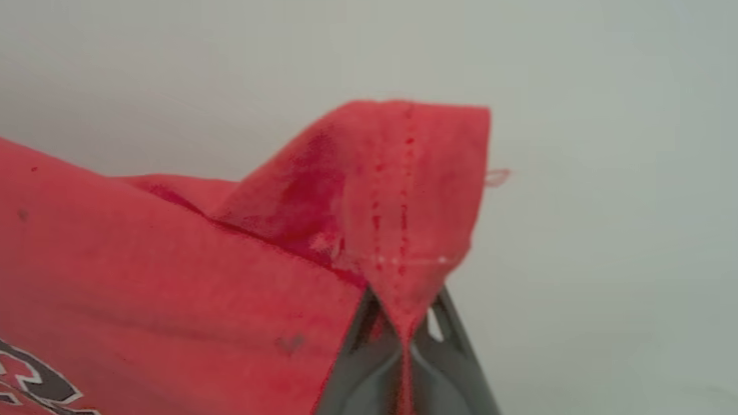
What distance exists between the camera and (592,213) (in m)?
0.234

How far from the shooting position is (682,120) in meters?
0.205

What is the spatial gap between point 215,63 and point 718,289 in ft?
0.913

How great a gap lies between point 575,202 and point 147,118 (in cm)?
22.3

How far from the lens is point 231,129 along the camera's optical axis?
10.09 inches

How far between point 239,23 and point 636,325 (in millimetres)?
259

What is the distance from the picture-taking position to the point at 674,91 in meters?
0.201

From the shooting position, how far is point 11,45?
26.1 centimetres

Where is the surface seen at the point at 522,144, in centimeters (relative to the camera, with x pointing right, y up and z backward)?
(7.2, 2.9, -22.6)

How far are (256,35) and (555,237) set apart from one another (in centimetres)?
17.4

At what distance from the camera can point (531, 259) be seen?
0.254m

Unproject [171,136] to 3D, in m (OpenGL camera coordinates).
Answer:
(-0.104, 0.037, -0.266)

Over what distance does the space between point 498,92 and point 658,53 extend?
0.215 ft

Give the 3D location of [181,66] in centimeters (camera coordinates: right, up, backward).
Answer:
(-9.0, 6.8, -24.6)

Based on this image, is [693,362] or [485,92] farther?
[693,362]

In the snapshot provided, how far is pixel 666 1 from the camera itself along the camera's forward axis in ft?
0.613

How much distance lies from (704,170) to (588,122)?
2.31 inches

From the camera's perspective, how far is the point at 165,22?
23.6 cm

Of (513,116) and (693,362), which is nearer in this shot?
(513,116)

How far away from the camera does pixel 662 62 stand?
197 mm
